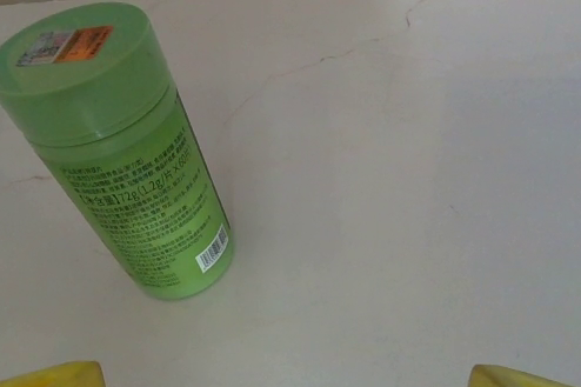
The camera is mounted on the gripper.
Jaw opening for the upright green cylinder?
a: 47 mm
b: 23 mm
c: 5 mm
d: 11 mm
a: 47 mm
depth from camera for the upright green cylinder
a: 67 mm
b: 137 mm
b: 137 mm
how long the upright green cylinder in real life
a: 112 mm
b: 58 mm
c: 217 mm
a: 112 mm
